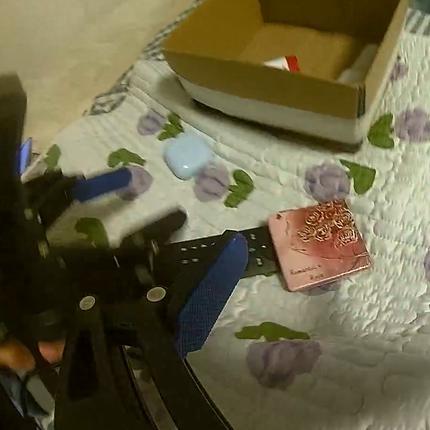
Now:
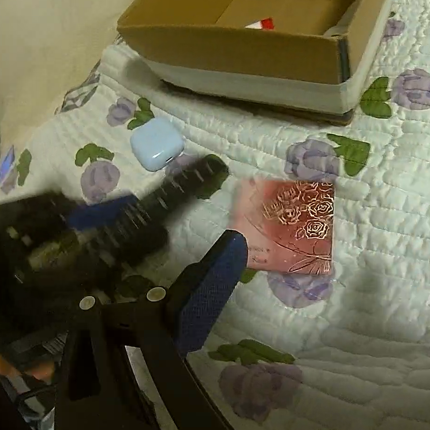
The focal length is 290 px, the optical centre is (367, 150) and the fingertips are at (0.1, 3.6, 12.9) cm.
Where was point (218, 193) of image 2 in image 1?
[244, 203]
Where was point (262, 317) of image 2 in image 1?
[281, 303]
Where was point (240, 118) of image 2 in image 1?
[265, 140]
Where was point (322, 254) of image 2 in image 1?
[334, 254]
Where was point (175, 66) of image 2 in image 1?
[209, 90]
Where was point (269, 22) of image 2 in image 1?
[294, 59]
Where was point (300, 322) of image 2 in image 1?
[314, 307]
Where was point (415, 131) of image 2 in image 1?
[412, 160]
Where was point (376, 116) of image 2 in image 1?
[380, 146]
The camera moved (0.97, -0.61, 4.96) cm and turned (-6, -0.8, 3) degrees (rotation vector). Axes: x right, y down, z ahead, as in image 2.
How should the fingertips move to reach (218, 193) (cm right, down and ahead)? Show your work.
Match in image 1: (244, 203)
Lens distortion: too large to triangulate
Estimated depth ≈ 20.5 cm
Right of the camera ≈ -11.8 cm
Down from the camera ≈ 3.4 cm
From the fingertips = (right, down, depth) − fingertips = (-11.8, 3.4, 20.5) − (0.1, 3.6, 12.9) = (-11.9, -0.2, 7.6) cm
Between the fingers? no
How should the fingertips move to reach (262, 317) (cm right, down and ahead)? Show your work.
Match in image 1: (281, 303)
Lens distortion: too large to triangulate
Estimated depth ≈ 14.8 cm
Right of the camera ≈ -6.5 cm
Down from the camera ≈ 10.3 cm
From the fingertips = (right, down, depth) − fingertips = (-6.5, 10.3, 14.8) − (0.1, 3.6, 12.9) = (-6.6, 6.7, 1.9) cm
Between the fingers? no
